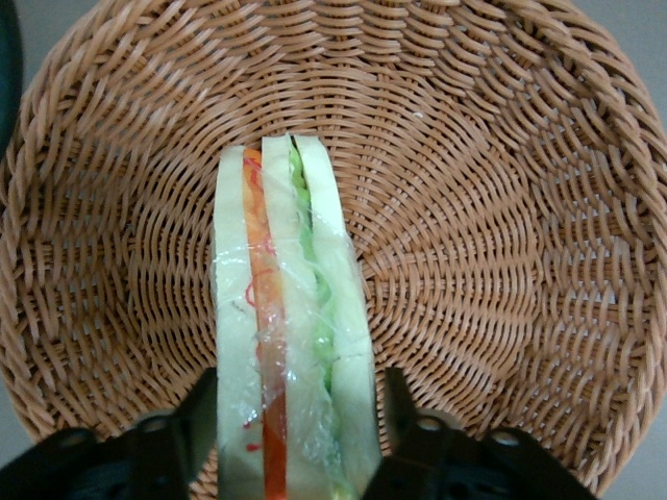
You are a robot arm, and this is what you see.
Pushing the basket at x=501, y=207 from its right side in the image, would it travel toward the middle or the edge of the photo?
the middle
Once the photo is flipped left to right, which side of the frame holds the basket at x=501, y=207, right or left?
left
